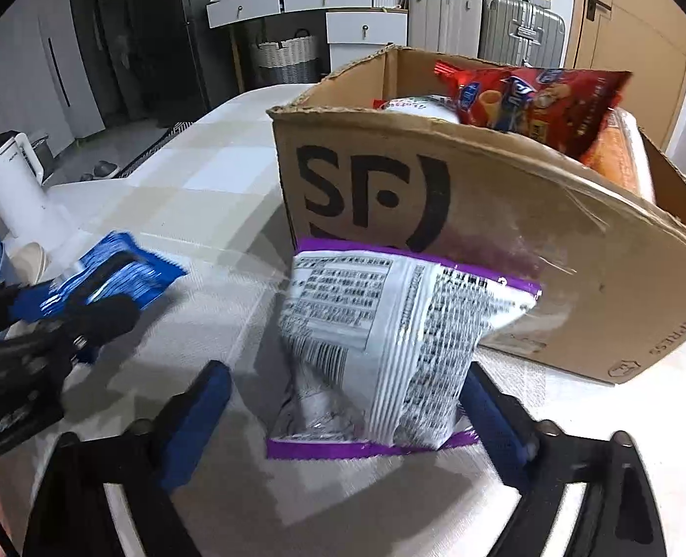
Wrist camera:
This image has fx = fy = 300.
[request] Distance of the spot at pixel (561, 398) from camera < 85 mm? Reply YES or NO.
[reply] NO.
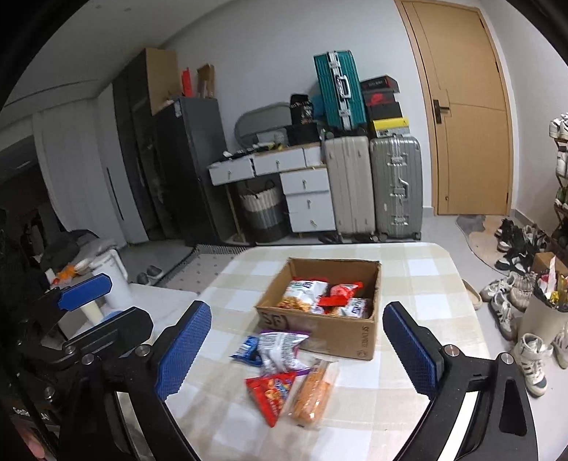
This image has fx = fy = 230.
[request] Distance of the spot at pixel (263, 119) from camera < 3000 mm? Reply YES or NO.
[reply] YES.
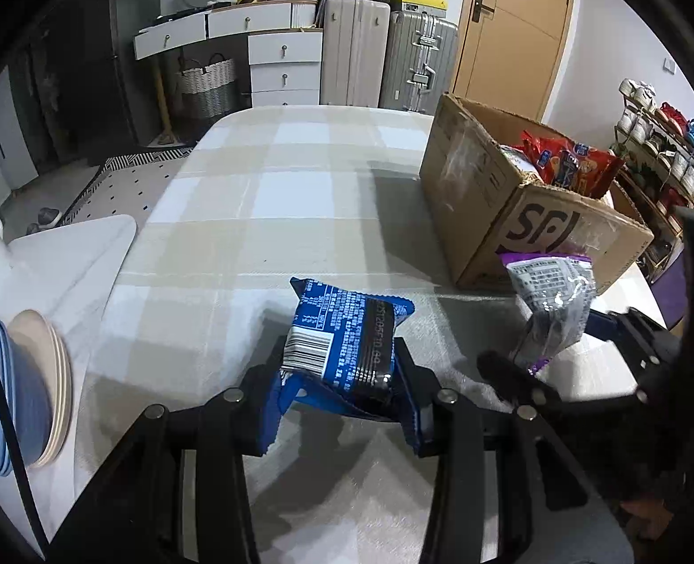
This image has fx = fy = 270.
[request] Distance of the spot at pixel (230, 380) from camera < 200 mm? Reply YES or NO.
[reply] YES.
